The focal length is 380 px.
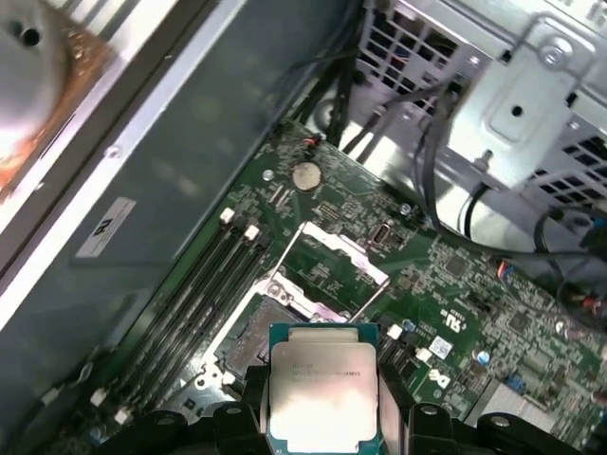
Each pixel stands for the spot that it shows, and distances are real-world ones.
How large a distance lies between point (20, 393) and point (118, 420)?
2.85 inches

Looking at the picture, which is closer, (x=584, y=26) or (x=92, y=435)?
(x=584, y=26)

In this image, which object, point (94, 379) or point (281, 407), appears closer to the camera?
point (281, 407)

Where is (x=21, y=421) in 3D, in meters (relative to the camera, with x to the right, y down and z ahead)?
(-0.154, 0.105, 0.205)

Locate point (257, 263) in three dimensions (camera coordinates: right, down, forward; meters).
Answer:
(-0.031, 0.022, 0.265)

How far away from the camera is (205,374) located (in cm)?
25.9

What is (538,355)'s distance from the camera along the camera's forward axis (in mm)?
259

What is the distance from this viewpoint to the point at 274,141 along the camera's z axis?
0.896 ft

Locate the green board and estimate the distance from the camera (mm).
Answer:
[455, 275], 264 mm

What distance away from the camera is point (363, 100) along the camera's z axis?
0.961 ft

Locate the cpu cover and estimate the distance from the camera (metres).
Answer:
(353, 253), 0.266 metres

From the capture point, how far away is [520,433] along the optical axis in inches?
3.91

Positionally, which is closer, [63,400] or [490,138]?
[490,138]

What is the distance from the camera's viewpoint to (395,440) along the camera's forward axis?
0.118 metres

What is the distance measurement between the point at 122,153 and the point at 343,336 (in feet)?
0.357

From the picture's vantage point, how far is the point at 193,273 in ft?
0.864

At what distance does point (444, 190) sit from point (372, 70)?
10.3 cm

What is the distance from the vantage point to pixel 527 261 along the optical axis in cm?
27.5

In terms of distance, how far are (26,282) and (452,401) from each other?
0.258 meters
